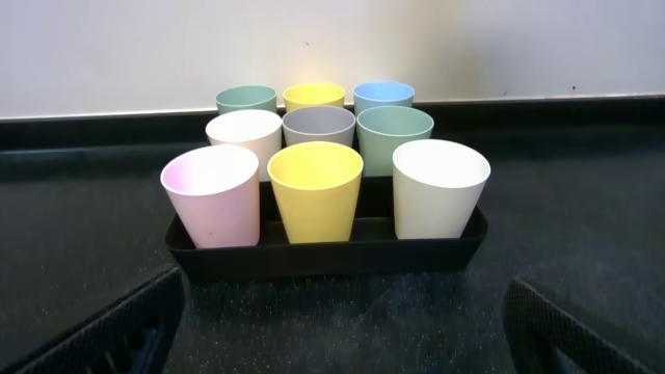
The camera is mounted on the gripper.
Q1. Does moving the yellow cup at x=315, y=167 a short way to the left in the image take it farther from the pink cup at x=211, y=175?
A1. no

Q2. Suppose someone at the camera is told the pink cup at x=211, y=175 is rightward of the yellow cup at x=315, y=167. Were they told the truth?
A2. no

